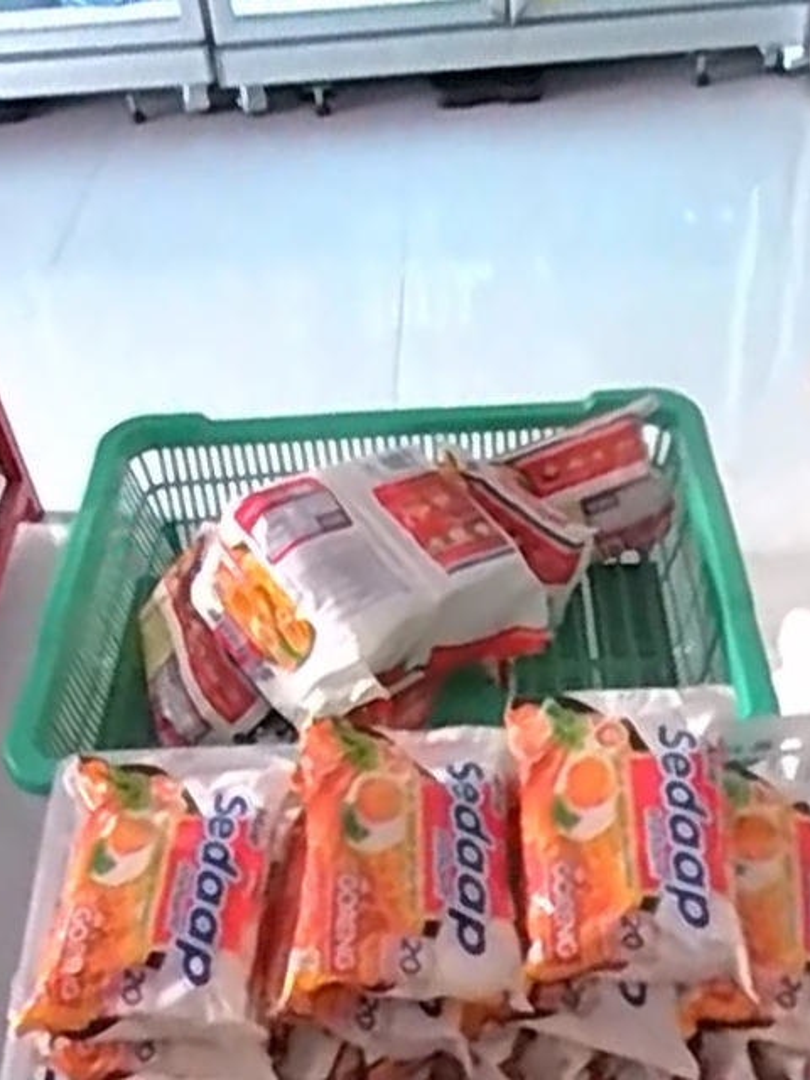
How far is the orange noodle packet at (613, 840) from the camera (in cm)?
61.5
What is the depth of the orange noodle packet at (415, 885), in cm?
62.2
